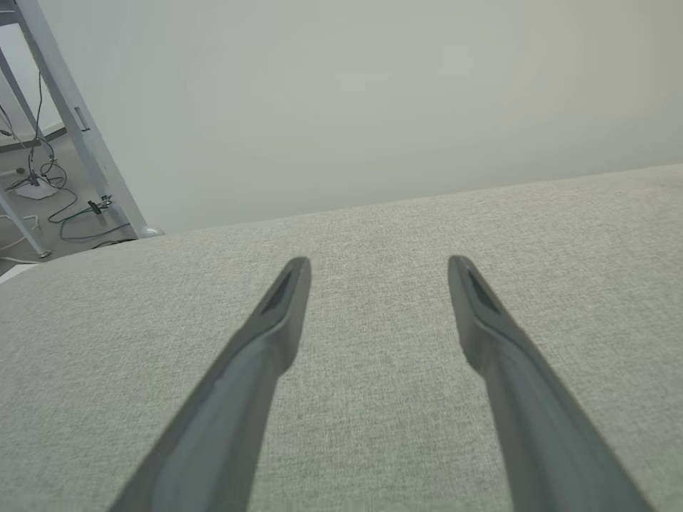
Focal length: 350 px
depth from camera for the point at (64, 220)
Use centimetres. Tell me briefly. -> The camera sees the point at (64, 220) at a depth of 134.1 cm.
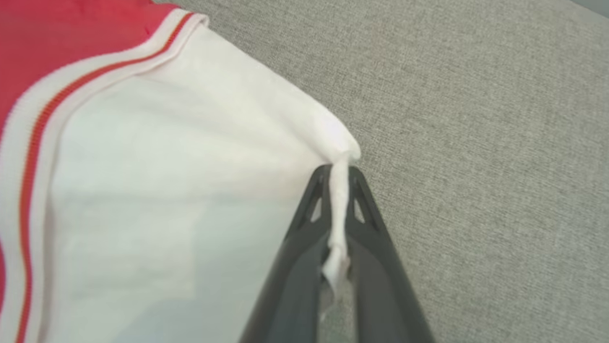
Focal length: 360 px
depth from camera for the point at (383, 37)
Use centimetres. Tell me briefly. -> The camera sees the point at (383, 37) at a depth of 18.1 cm.
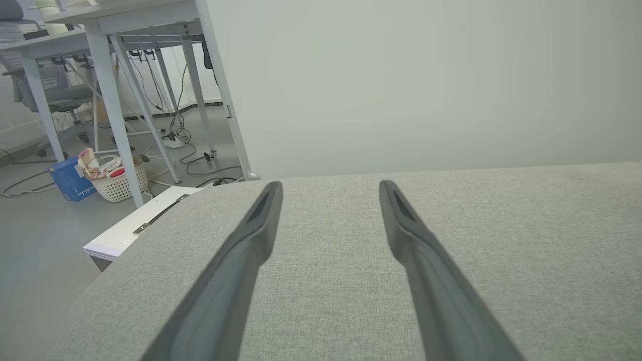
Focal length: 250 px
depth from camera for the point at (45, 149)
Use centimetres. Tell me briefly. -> The camera sees the point at (45, 149) at a depth of 203.0 cm.
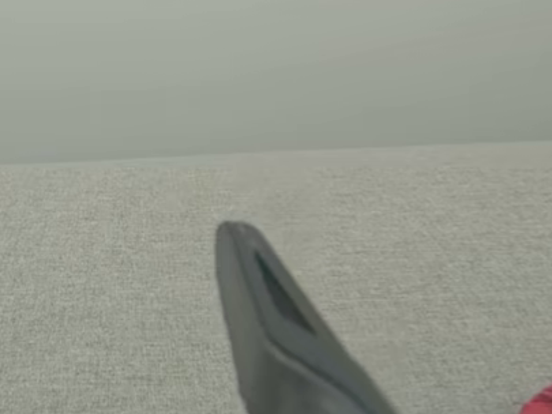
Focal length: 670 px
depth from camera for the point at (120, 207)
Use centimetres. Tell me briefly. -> The camera sees the point at (120, 207) at a depth of 36.8 cm.
